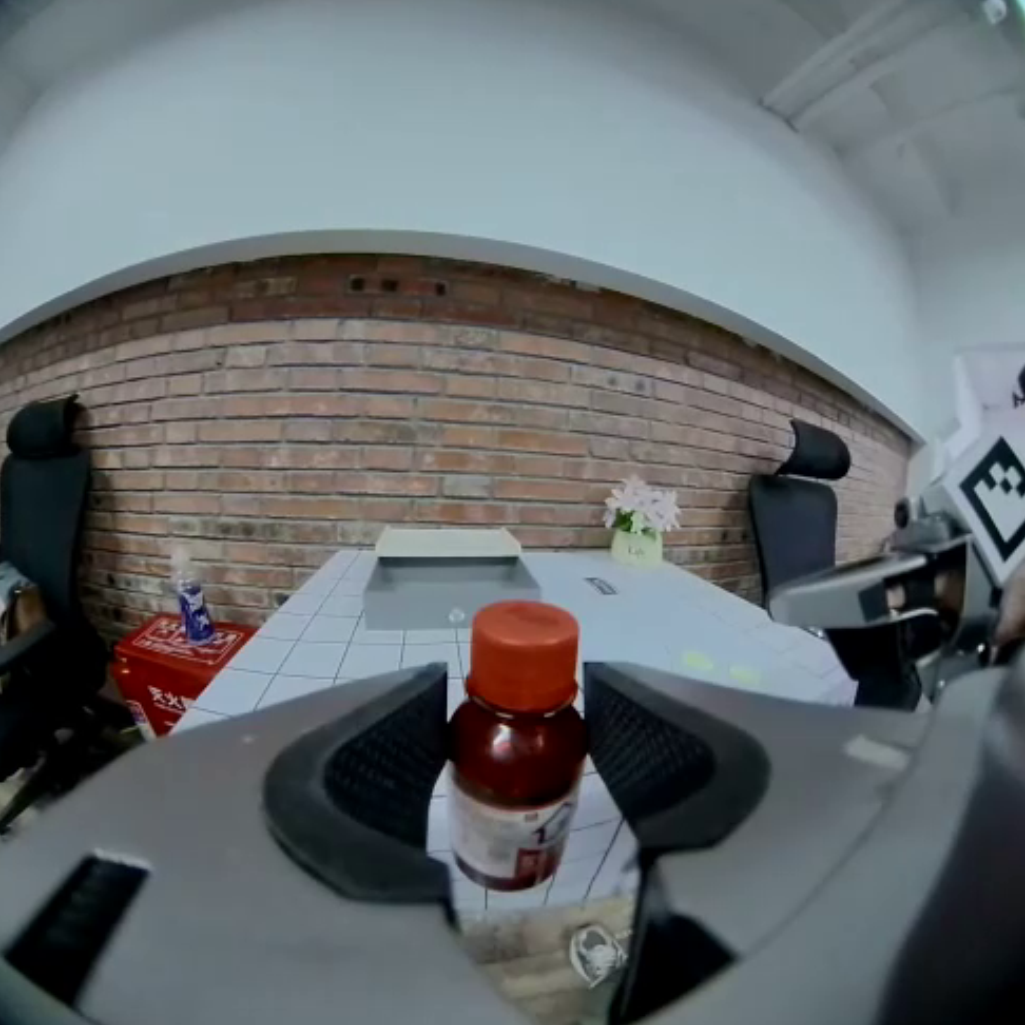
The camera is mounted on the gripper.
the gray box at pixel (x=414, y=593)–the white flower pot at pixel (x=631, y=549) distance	20.7 inches.
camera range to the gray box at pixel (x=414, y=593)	15.3 inches.
